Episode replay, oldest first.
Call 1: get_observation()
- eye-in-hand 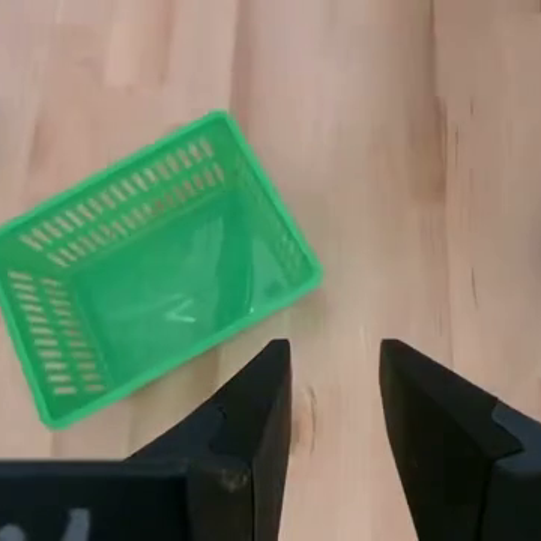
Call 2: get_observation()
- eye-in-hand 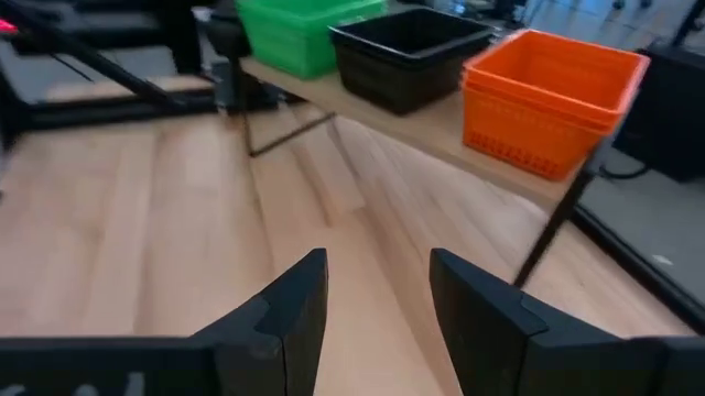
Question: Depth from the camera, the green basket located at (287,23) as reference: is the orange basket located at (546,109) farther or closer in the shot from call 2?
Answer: Closer

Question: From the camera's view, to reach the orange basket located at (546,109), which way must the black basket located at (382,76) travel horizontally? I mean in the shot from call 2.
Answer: Right

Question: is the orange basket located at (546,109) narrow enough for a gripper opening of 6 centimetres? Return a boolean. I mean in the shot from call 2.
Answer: False

